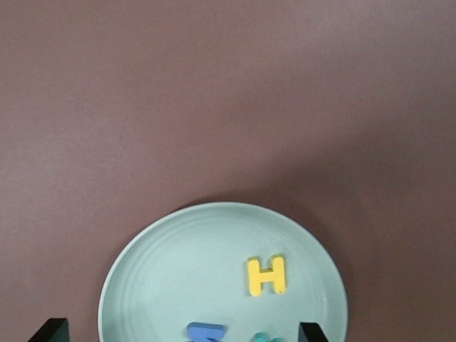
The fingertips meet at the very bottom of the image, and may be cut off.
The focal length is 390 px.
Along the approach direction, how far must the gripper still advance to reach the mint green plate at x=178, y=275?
16.1 cm.

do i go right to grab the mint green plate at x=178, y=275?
No.

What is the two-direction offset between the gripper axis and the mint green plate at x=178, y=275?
Left: 1.6 cm and down: 2.0 cm.

